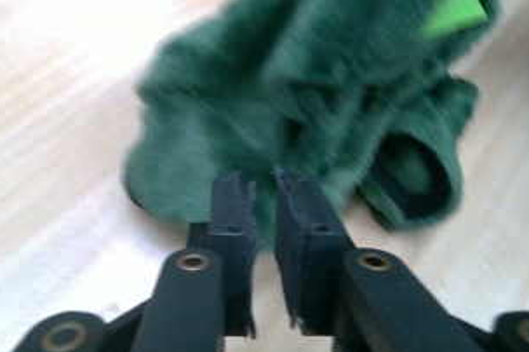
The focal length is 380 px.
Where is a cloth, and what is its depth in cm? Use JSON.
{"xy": [303, 86], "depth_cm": 14.1}
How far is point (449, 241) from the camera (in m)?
0.179
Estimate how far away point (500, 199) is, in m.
0.190
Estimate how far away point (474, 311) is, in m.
0.166
